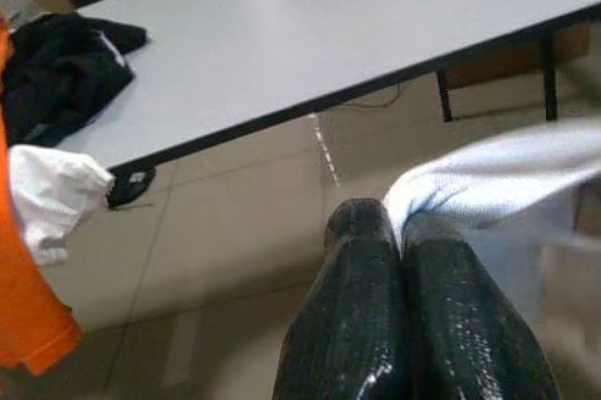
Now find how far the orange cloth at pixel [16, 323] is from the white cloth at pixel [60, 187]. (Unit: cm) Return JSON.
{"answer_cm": 14.4}

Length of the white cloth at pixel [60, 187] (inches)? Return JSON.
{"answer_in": 4.4}

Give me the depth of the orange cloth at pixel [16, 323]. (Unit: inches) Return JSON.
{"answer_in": 19.1}

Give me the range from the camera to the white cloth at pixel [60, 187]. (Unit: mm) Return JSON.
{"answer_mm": 474}

